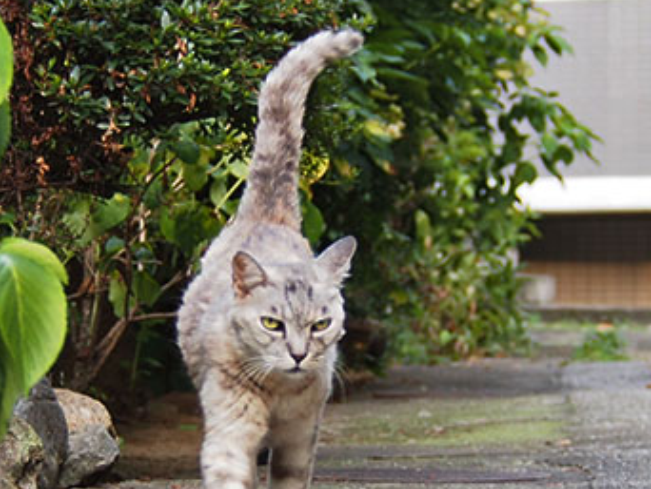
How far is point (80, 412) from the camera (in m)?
4.148
